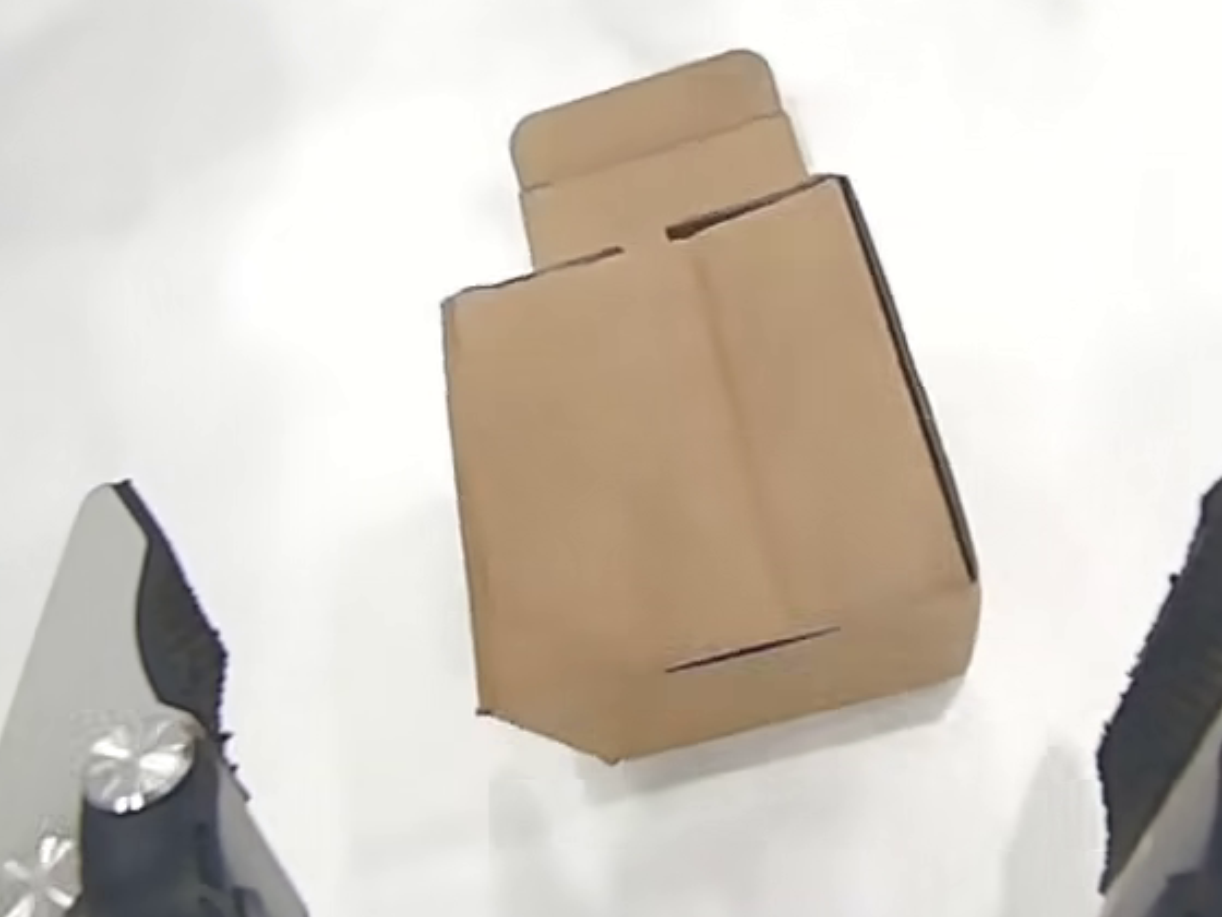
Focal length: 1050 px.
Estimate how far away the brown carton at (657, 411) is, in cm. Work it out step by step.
Actual span ~ 8.1 cm
Edges: (455, 462), (904, 350)
Span in the image = sqrt((904 - 455)**2 + (462 - 350)**2) = 463 px
Distance = focal length * actual span / span in the image = 1050 * 8.1 / 463 = 18.4 cm
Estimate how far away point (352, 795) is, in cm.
24.8
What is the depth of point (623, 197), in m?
0.285
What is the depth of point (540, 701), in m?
0.175
